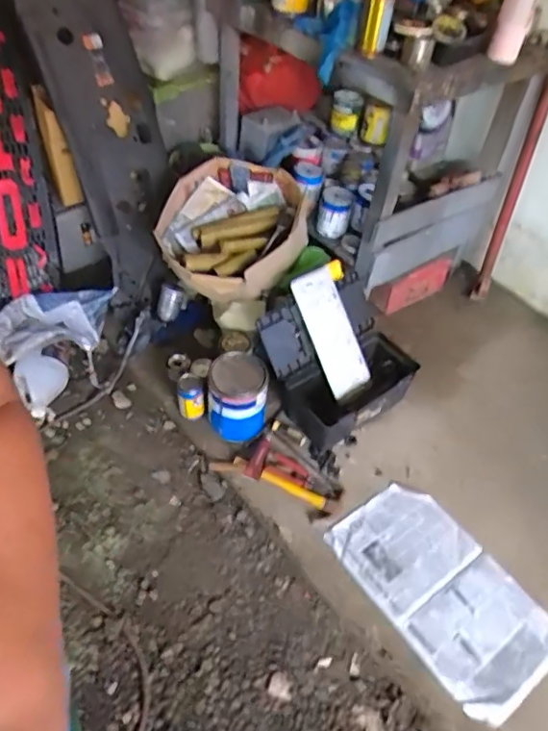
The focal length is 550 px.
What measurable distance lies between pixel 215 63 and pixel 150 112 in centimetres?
31.0

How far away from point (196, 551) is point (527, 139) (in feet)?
5.28

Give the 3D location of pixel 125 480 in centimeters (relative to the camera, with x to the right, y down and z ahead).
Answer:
(-43.5, 33.6, 162.2)

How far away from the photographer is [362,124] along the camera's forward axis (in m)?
1.98

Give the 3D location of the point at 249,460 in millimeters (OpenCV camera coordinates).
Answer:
(-70, 269, 1571)

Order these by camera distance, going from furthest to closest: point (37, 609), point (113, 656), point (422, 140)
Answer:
point (422, 140) → point (113, 656) → point (37, 609)

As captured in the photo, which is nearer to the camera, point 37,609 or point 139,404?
point 37,609

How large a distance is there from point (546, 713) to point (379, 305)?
133.7 cm

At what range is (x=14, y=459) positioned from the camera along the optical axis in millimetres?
361

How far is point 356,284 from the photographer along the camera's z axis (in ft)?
5.80

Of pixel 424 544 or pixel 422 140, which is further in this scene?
pixel 422 140

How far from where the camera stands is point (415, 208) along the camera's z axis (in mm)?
1704

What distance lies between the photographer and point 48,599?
31.7 cm

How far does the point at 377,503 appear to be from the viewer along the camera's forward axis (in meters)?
1.51

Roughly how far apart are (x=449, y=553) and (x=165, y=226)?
1.32m

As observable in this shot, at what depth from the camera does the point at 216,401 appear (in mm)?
1531

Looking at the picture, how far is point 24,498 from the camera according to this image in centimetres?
34.8

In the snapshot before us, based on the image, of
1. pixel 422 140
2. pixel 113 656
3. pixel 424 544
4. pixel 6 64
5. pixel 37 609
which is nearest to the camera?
pixel 37 609

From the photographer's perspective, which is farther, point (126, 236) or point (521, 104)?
point (126, 236)

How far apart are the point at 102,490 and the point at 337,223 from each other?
3.746 feet

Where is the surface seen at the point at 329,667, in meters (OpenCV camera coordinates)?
(0.131, 0.713, 1.311)

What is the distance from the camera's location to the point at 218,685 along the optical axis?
50.65 inches

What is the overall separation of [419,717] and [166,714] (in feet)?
1.85
